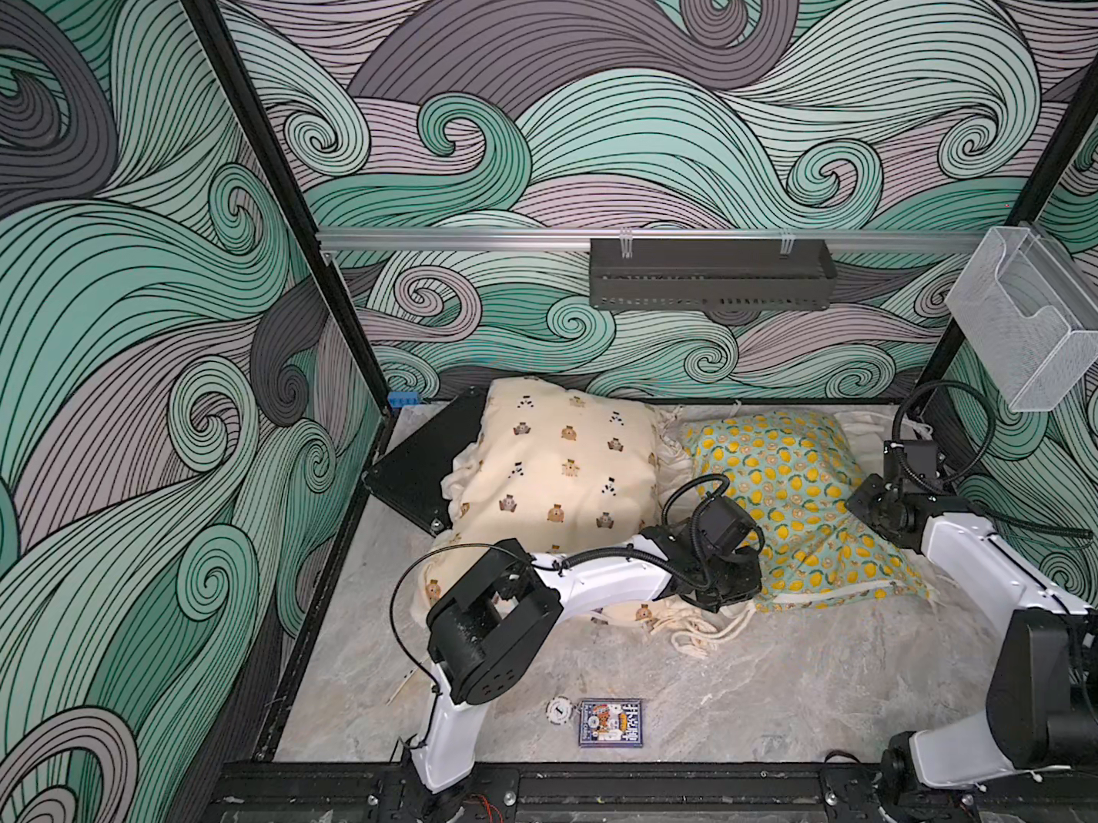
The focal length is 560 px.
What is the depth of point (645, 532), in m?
0.666
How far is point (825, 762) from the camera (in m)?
0.768
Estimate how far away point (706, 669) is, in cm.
86.9
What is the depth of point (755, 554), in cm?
79.6
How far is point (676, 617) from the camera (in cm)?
89.9
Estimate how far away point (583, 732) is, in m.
0.790
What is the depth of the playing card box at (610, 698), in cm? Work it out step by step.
Endpoints: (577, 698), (642, 697)
Real size ≈ 9.5 cm
Size in pixels = √((642 - 577)² + (698 - 697)²) = 65 px
Depth = focal length × real size / size in pixels = 560 × 9.5 / 65 = 81.8 cm
